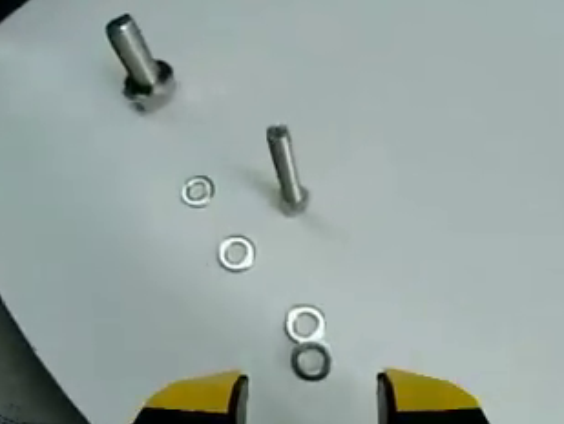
- Which one is deeper in the image, pixel <52, 183> or pixel <307, 205>?
- pixel <52, 183>
- Depth of pixel <83, 21> from the viewer? Give it in mm. Roughly is fine.
- 322 millimeters
- How far into the scene is pixel <167, 304>, counting from the camera? Give it in mm. Roughly is fine.
- 186 millimeters
- the depth at pixel <210, 395>? Give it in mm. Roughly is fine.
- 89 millimeters
- how far is pixel <83, 21> from pixel <167, 304> in real life
Give it in mm. Roughly is fine.
- 312 millimeters
- Compute the depth of pixel <367, 161> in camera coordinates. Give it in mm. Roughly is fine.
- 207 millimeters
- What is the depth value of pixel <559, 37>? Give it in mm. Roughly is fine.
- 238 millimeters
